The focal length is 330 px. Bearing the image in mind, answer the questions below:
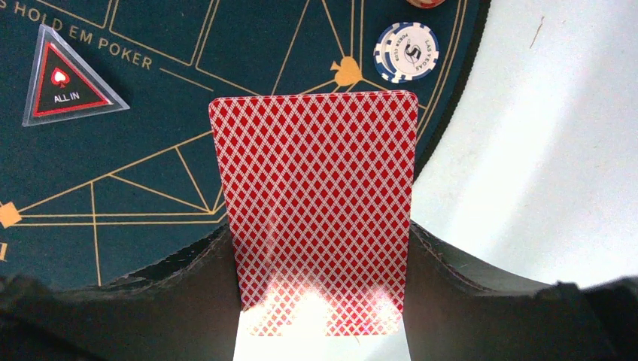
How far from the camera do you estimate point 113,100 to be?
232 mm

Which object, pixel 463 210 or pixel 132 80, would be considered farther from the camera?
pixel 463 210

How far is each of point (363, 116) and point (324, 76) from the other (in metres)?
0.16

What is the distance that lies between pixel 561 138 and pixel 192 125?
1.021 ft

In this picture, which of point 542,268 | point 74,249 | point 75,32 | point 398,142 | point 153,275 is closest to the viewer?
point 153,275

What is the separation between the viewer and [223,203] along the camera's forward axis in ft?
0.87

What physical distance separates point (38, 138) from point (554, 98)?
1.358 ft

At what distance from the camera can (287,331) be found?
12.8 centimetres

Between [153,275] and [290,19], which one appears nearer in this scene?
[153,275]

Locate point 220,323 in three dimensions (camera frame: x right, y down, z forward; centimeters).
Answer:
(-3.2, 4.5, 10.2)

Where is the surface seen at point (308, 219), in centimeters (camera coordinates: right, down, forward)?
(-0.5, 1.3, 11.1)

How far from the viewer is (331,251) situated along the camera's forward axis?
0.12 metres

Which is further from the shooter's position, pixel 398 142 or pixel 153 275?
pixel 398 142

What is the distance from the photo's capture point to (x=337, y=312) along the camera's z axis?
0.404 feet

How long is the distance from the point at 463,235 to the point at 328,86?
7.07 inches

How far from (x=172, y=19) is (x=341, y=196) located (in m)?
0.21

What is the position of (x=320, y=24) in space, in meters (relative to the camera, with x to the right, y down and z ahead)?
(-0.001, -0.116, 0.240)

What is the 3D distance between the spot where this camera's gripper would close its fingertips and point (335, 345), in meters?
0.22

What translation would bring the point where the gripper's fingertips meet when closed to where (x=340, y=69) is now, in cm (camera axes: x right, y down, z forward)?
(1.5, -10.3, 9.9)

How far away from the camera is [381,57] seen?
0.786ft

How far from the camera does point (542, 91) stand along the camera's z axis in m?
0.27

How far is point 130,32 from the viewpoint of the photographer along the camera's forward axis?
0.23 meters

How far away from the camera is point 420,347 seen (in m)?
0.10

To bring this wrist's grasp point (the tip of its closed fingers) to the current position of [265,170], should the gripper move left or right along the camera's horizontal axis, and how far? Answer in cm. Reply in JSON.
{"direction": "left", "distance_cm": 1.8}

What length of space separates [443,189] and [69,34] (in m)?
0.31

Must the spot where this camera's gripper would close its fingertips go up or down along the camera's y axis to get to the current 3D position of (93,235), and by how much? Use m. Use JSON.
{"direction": "down", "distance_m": 0.026}

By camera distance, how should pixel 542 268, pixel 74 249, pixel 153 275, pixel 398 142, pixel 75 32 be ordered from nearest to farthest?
pixel 153 275
pixel 398 142
pixel 75 32
pixel 74 249
pixel 542 268
